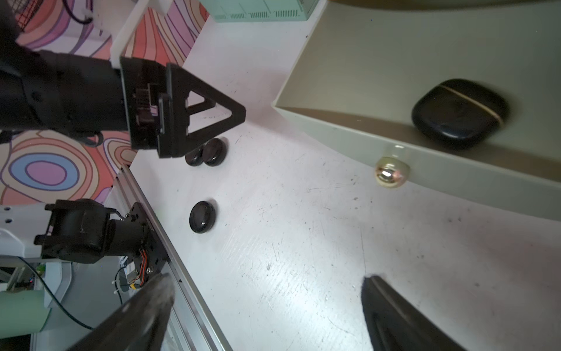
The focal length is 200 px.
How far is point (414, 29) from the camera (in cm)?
19.9
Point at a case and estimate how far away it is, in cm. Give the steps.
Pixel: (458, 114)
Edges: (437, 86), (483, 140)
Apparent span = sqrt((483 - 437)^2 + (140 - 86)^2) = 71 px
Real span: about 5.4 cm
Depth = focal length * real span / apparent span = 200 * 5.4 / 71 = 15.2 cm
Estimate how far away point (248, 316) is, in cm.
24.1
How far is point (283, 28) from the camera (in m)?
0.37
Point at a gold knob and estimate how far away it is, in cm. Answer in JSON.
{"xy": [391, 175], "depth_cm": 14.6}
